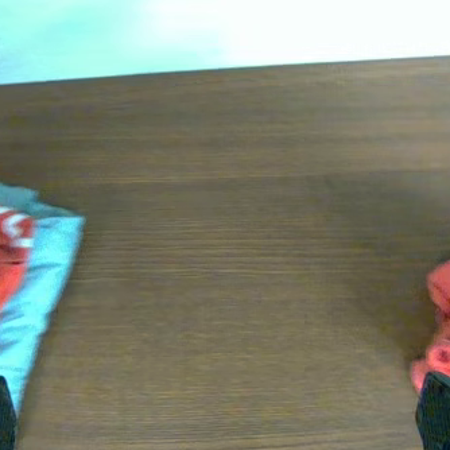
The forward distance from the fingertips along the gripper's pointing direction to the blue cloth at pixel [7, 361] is 20.5cm.
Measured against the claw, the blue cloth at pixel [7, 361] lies left.
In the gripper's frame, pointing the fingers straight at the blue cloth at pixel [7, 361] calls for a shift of 17.4cm to the left and 17.1cm down.
